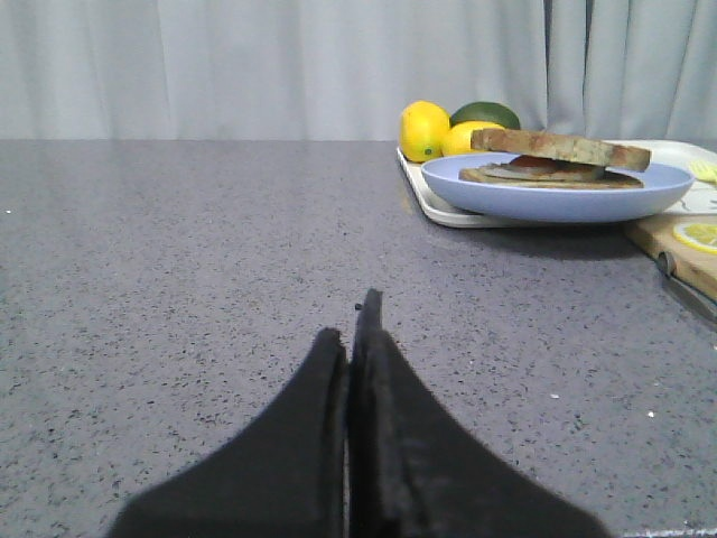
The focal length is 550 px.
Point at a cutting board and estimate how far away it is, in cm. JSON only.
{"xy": [696, 266], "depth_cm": 36.7}
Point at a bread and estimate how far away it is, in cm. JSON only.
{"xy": [527, 142], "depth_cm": 43.3}
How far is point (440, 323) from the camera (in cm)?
32.8
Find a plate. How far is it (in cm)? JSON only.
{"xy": [519, 206], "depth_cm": 40.0}
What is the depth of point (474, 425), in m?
0.25
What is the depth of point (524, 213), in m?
0.41
